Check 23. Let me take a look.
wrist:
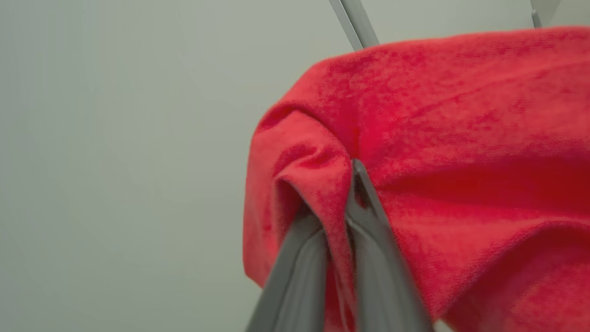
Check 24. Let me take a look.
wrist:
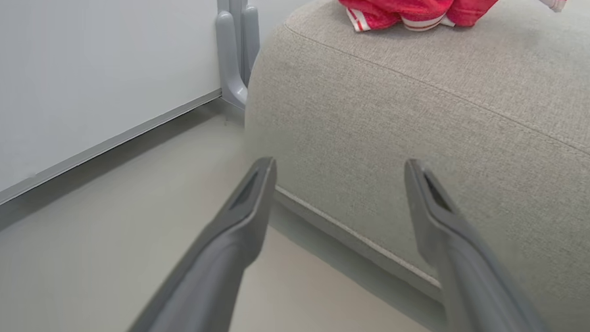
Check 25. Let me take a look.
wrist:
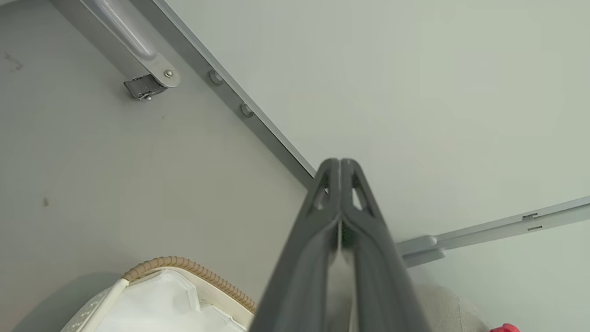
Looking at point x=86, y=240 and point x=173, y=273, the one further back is point x=86, y=240.
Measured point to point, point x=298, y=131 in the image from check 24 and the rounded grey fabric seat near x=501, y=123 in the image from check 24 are 0.212 m apart.
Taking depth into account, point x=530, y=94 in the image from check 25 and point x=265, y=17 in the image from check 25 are 0.512 m apart.
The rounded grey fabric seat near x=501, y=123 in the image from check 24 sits 0.265 m from the camera.
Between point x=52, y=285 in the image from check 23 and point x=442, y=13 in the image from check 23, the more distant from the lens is point x=442, y=13 in the image from check 23.
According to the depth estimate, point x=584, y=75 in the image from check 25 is 0.487 m from the camera.
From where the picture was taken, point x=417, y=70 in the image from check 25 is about 0.566 m away.
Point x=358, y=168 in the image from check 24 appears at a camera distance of 0.350 m.
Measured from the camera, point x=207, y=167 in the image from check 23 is 0.526 m away.
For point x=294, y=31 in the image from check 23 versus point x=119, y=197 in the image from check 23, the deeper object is point x=294, y=31 in the image from check 23.
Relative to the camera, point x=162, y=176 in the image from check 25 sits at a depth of 0.586 m.
